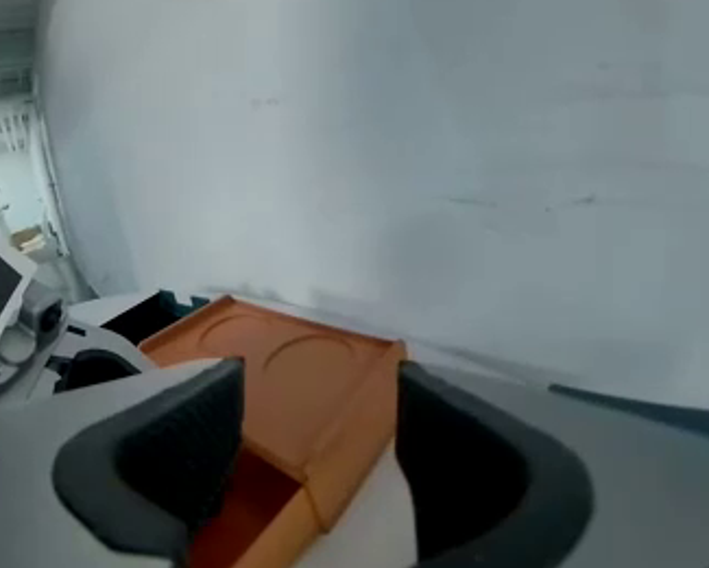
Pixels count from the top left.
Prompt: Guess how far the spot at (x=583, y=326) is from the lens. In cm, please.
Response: Depth: 28.8 centimetres.

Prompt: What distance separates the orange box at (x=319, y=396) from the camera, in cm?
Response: The orange box at (x=319, y=396) sits about 26.1 centimetres away.

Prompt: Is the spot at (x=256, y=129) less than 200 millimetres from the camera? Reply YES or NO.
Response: NO

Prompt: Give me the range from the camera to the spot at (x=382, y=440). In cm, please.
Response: It's 28.4 centimetres away.

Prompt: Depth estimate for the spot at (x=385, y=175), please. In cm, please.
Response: 34.1 centimetres, roughly.

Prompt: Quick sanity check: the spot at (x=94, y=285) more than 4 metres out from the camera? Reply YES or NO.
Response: NO

